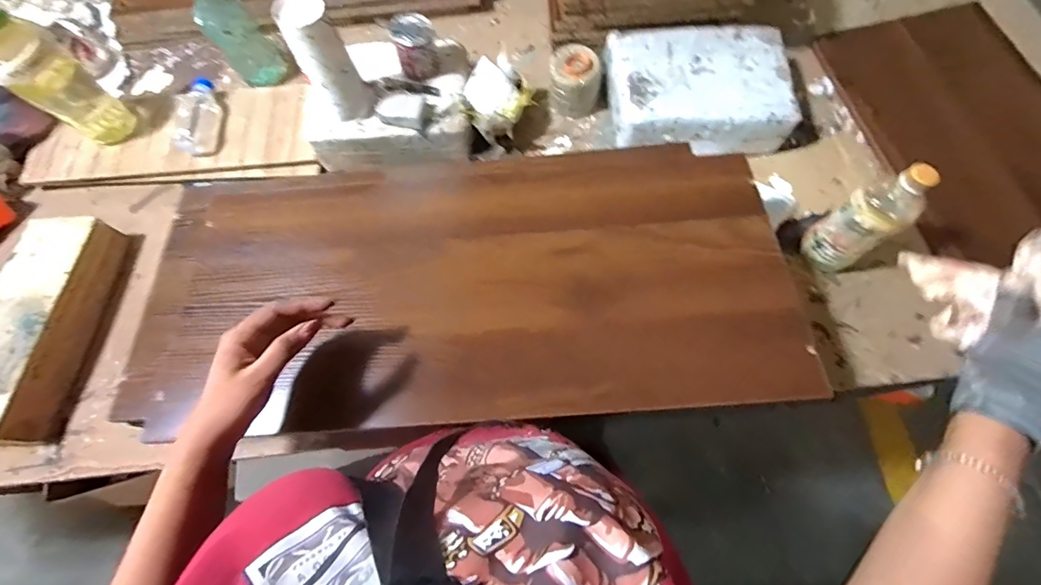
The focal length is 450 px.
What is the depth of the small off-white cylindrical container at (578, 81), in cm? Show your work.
Opposite edges: (575, 43), (574, 118)
Real span ≈ 13.4 cm
Span in pixels = √((575 - 574)² + (118 - 43)²) = 75 px
Depth = focal length · real span / span in pixels = 450 · 13.4 / 75 = 80.4 cm
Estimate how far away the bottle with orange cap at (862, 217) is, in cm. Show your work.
Opposite edges: (806, 258), (937, 170)
Real span ≈ 21.0 cm
Span in pixels = √((937 - 806)² + (258 - 170)²) = 158 px
Depth = focal length · real span / span in pixels = 450 · 21.0 / 158 = 59.8 cm
